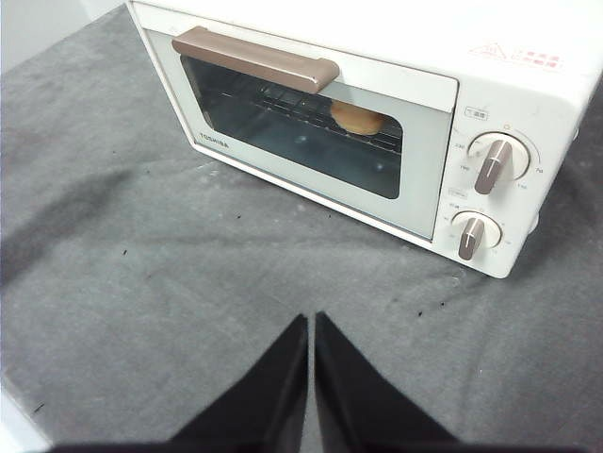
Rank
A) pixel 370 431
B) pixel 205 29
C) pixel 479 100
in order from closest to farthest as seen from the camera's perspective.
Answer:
pixel 370 431 < pixel 479 100 < pixel 205 29

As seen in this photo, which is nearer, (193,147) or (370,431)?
(370,431)

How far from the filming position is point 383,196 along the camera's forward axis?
0.371 m

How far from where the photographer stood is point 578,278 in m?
0.372

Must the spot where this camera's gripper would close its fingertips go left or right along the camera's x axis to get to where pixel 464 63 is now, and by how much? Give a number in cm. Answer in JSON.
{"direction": "right", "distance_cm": 8.7}

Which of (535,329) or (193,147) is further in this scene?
(193,147)

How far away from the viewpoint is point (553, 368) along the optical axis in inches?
12.97

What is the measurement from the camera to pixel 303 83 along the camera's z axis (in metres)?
0.281

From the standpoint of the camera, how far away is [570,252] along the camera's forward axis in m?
0.389

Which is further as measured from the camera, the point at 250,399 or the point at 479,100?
the point at 479,100

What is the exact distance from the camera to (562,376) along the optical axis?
12.81 inches

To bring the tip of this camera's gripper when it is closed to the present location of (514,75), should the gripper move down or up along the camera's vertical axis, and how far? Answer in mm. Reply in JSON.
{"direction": "up", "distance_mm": 110}

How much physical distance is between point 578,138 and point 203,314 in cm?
44.2

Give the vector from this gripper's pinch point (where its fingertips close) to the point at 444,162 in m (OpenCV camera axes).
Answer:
(0.094, -0.073, 0.175)

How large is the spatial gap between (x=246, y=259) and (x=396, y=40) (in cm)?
25.3

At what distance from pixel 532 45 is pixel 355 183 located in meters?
0.179

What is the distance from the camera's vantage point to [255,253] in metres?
0.434

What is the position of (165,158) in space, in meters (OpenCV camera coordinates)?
(-0.183, -0.086, 0.544)

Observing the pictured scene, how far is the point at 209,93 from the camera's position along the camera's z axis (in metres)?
0.444

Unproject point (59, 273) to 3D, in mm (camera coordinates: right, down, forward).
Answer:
(-262, 51, 450)

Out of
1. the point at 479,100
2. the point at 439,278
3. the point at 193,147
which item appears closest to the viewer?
the point at 479,100

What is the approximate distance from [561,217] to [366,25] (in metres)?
0.274

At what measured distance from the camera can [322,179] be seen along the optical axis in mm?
413

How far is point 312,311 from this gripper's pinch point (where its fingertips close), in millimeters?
267

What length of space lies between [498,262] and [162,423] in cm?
29.7

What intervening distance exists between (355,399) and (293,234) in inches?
14.45

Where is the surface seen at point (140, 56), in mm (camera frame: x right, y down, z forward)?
(-280, -282, 712)
